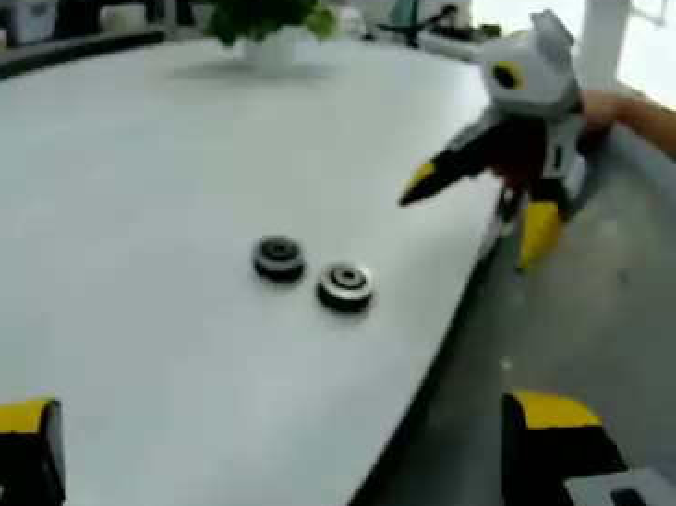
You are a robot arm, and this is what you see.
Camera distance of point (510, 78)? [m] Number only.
0.265
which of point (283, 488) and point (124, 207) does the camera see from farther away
point (124, 207)
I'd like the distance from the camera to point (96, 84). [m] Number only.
0.693
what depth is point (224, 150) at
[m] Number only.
0.489
